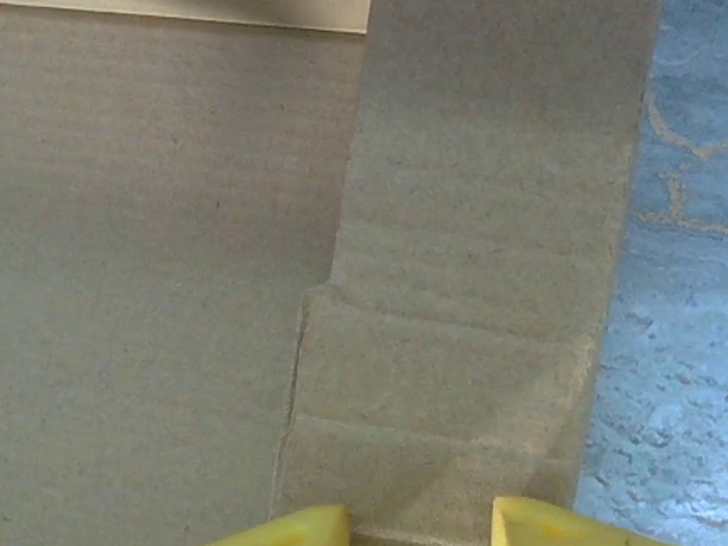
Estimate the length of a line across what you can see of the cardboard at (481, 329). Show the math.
Physical size ≈ 4.2 cm
Endpoints: (308, 299), (596, 350)
Size in pixels = √((596 - 308)² + (350 - 299)²) = 292 px
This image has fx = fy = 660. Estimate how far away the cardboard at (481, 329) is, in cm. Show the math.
Distance from the camera = focal length × physical size / size in pixels = 660 × 4.2 / 292 = 9.5 cm
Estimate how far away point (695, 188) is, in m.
0.129
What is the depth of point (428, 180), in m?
0.095
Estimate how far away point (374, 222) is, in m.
0.096
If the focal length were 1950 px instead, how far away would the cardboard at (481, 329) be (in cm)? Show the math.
Distance from the camera = focal length × physical size / size in pixels = 1950 × 4.2 / 292 = 28.0 cm
